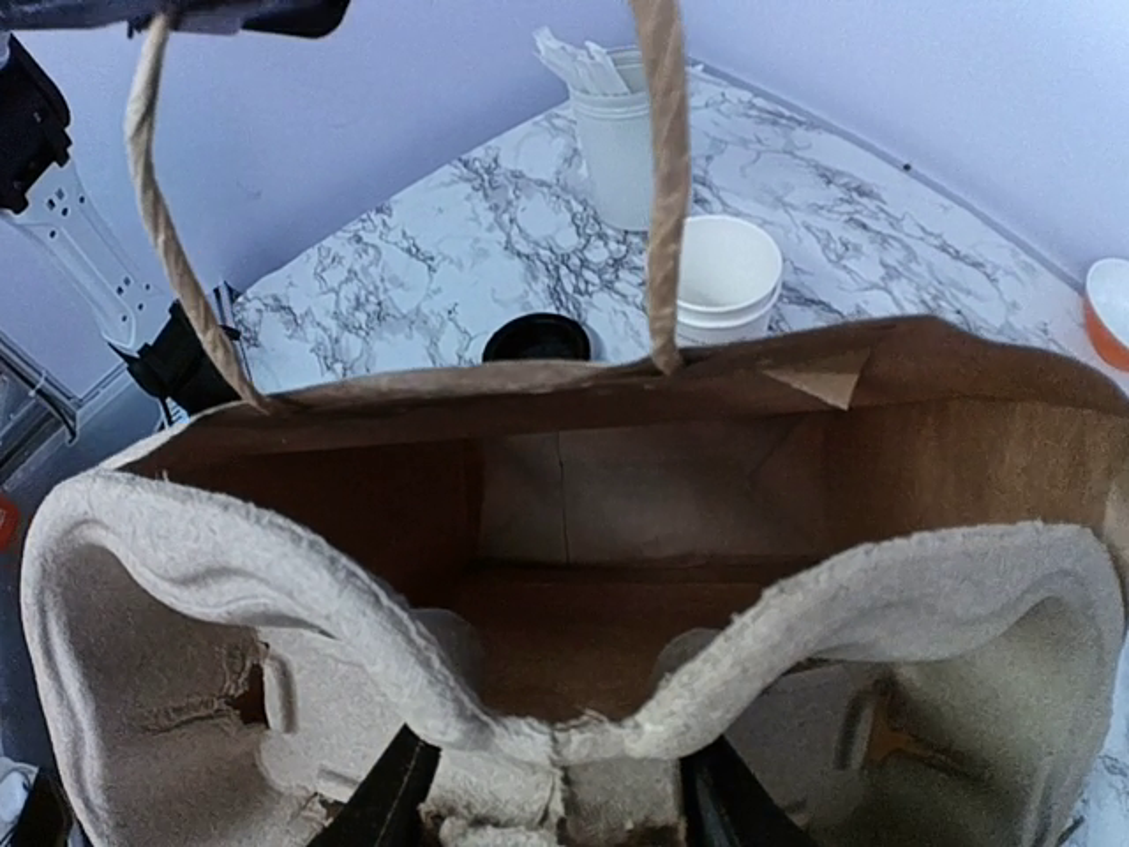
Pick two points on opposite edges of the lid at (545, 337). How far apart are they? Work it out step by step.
Physical size ≈ 8.0 cm
Endpoints: (493, 337), (586, 337)
Size in the image = 586 − 493 = 93 px
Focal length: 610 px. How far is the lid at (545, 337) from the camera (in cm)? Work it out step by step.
Distance from the camera = focal length × physical size / size in the image = 610 × 8.0 / 93 = 52.5 cm
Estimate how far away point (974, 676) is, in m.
0.086
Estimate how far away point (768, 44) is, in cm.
64.9
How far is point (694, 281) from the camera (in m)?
0.386
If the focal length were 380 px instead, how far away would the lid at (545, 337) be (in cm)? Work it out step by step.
Distance from the camera = focal length × physical size / size in the image = 380 × 8.0 / 93 = 32.7 cm
